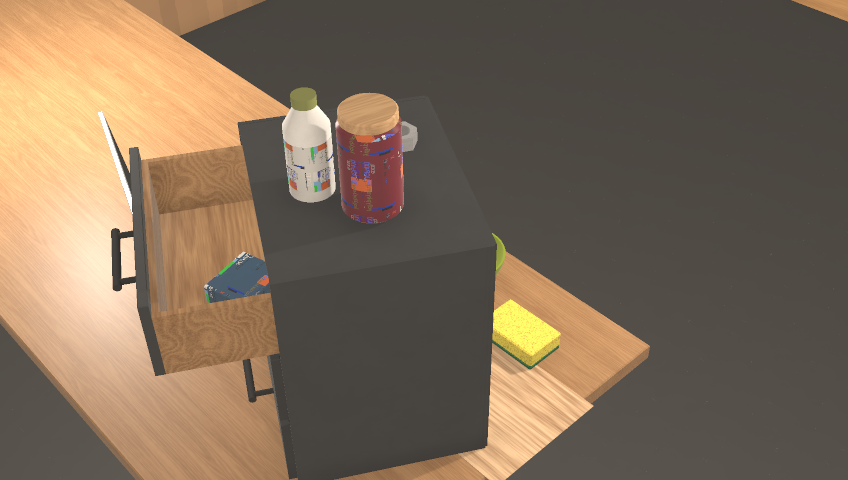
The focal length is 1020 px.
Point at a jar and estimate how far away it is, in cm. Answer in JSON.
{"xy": [370, 157], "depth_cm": 113.9}
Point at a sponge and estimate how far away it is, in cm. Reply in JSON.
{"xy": [523, 334], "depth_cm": 153.5}
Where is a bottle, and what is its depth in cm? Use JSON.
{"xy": [308, 148], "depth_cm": 118.9}
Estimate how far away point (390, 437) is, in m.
1.35
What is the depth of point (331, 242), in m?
1.18
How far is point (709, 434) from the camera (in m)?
2.49
